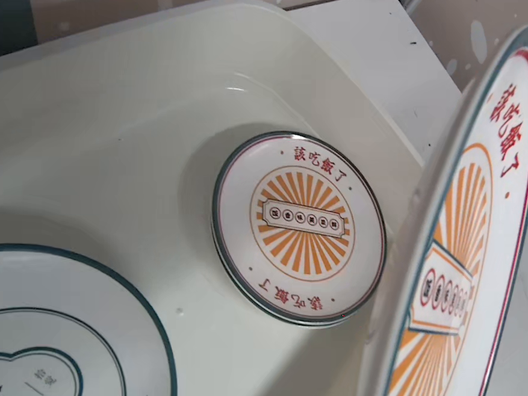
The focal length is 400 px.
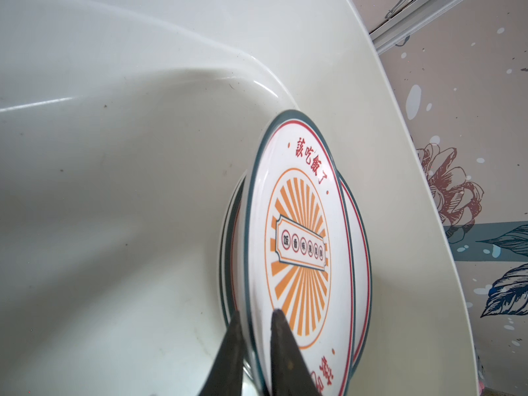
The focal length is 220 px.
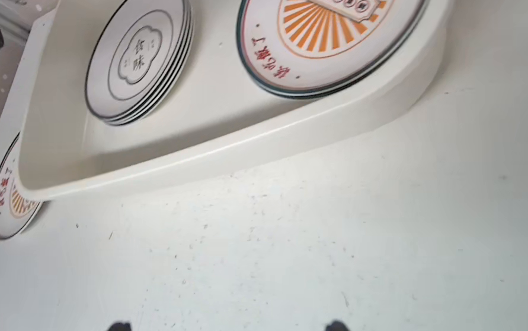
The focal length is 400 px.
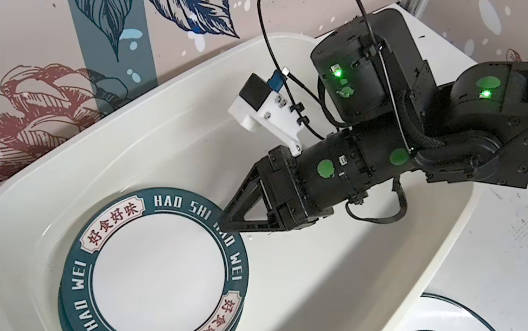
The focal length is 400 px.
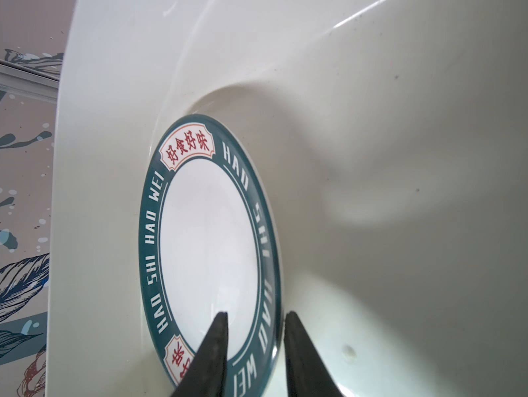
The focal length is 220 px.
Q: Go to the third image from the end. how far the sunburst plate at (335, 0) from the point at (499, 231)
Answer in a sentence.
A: The Euclidean distance from the sunburst plate at (335, 0) to the point at (499, 231) measures 8.1 in.
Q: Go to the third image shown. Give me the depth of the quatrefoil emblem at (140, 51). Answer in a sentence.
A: The z-distance from the camera to the quatrefoil emblem at (140, 51) is 18.4 in.
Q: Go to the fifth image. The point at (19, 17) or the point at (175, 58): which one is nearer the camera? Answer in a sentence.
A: When the point at (19, 17) and the point at (175, 58) are compared by distance to the camera, the closer is the point at (175, 58).
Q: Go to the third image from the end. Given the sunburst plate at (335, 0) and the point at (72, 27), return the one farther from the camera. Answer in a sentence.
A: Between the sunburst plate at (335, 0) and the point at (72, 27), the one lying at greater depth is the point at (72, 27).
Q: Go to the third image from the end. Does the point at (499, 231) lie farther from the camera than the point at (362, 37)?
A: No
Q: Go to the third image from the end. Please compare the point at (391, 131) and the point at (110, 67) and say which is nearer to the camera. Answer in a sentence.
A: Depth-wise, of the point at (391, 131) and the point at (110, 67), the nearer is the point at (391, 131).
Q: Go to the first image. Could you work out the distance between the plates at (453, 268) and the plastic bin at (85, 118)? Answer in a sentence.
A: The estimated distance from the plastic bin at (85, 118) to the plates at (453, 268) is 11.6 in.
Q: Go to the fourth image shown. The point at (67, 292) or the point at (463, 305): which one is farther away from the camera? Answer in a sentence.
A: Of the point at (67, 292) and the point at (463, 305), the one sitting further away is the point at (463, 305).
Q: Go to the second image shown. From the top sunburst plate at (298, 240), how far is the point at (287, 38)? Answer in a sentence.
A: The straight-line distance between the top sunburst plate at (298, 240) and the point at (287, 38) is 5.6 in.
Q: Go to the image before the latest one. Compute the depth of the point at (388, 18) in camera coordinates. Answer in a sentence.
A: The depth at the point at (388, 18) is 11.9 in.
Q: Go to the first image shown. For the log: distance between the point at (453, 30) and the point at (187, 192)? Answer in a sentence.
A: The distance separating the point at (453, 30) and the point at (187, 192) is roughly 21.6 in.
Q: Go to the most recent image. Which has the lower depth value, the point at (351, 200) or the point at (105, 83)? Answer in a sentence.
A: In the depth comparison of the point at (351, 200) and the point at (105, 83), the closer one is the point at (351, 200).
